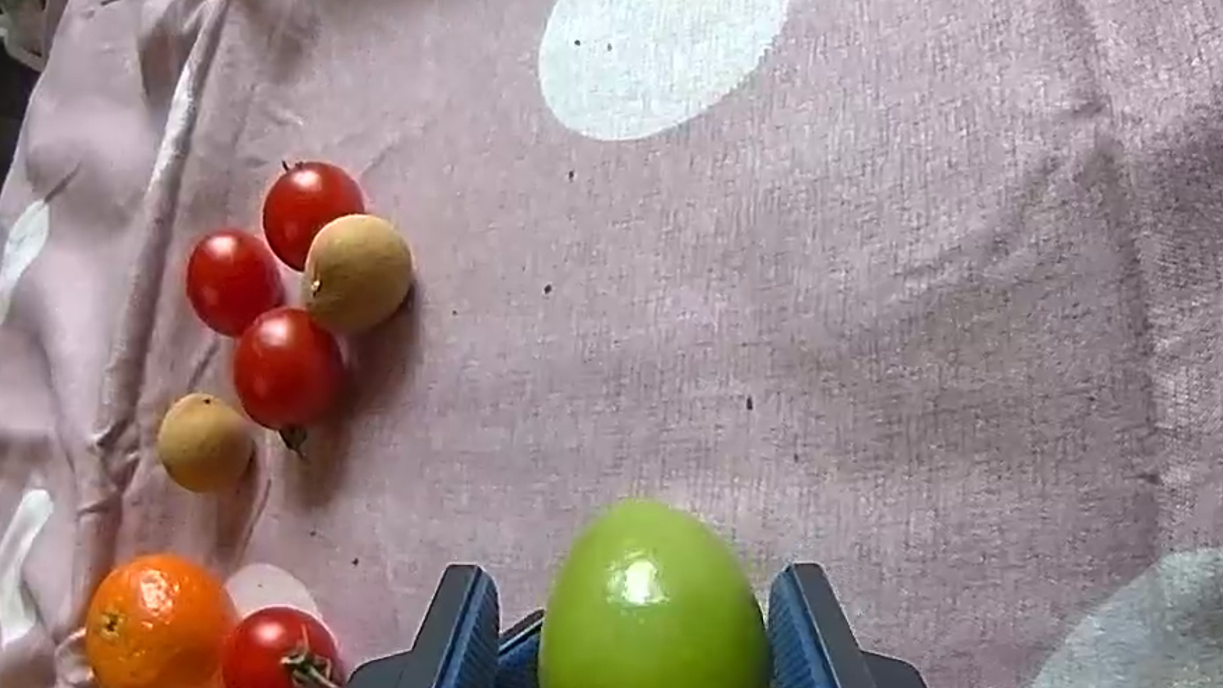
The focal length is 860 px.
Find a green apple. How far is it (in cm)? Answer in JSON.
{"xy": [654, 628], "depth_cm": 10.8}
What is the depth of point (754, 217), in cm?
15.0
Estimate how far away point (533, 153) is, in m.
0.187
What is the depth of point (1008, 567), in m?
0.108
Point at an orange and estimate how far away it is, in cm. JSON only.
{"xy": [158, 615], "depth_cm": 17.1}
